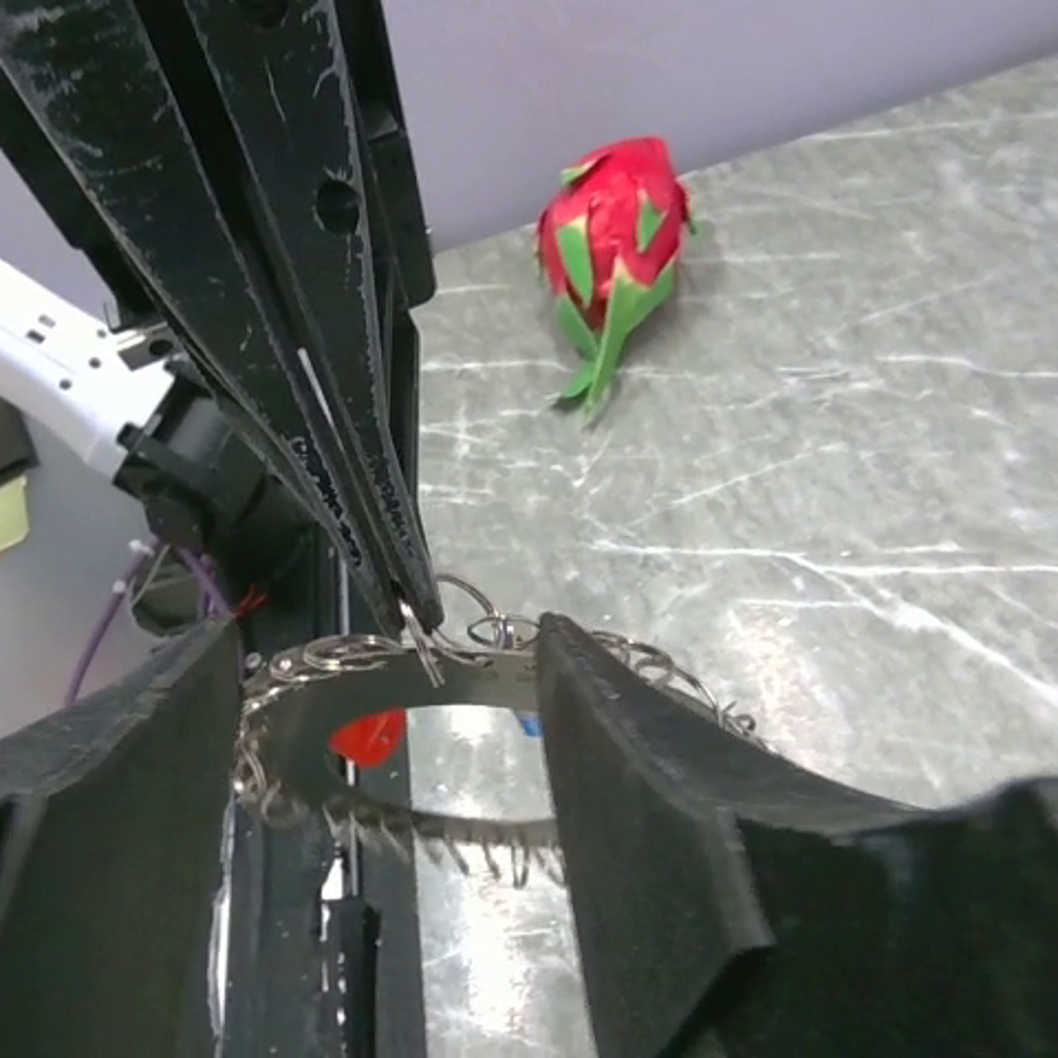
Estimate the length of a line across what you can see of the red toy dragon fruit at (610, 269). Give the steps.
Real size ≈ 9.1 cm
Endpoints: (538, 233), (666, 297)
Size in pixels = sqrt((666 - 538)^2 + (297 - 233)^2) = 143 px
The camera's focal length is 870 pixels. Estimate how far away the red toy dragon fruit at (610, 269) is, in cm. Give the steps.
Depth = focal length * real size / size in pixels = 870 * 9.1 / 143 = 55.4 cm
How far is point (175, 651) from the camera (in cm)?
12.4
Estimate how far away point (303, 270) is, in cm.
14.8
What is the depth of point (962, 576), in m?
0.421
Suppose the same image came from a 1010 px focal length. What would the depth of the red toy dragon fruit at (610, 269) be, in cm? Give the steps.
Depth = focal length * real size / size in pixels = 1010 * 9.1 / 143 = 64.3 cm
